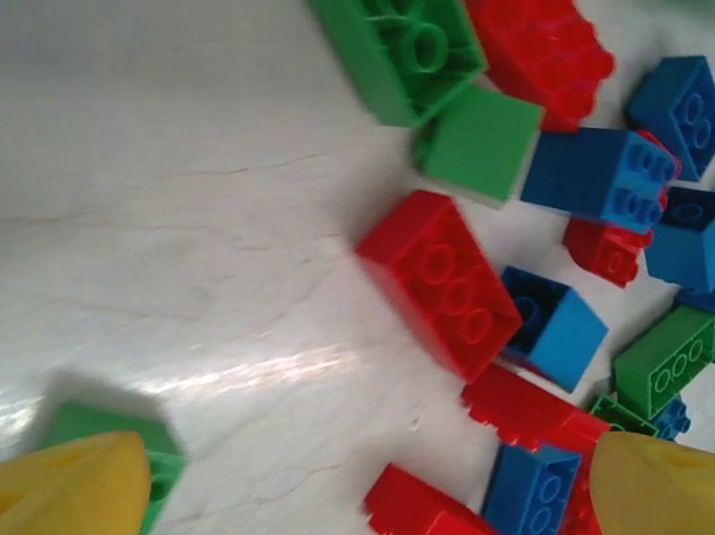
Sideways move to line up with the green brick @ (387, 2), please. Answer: 5 millimetres right
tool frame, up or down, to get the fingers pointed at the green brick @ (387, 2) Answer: up
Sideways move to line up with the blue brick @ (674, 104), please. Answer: 128 millimetres right
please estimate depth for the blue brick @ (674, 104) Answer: 220 millimetres
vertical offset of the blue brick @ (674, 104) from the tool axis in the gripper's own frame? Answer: 34 millimetres up
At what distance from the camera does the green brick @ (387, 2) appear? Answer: 139 millimetres
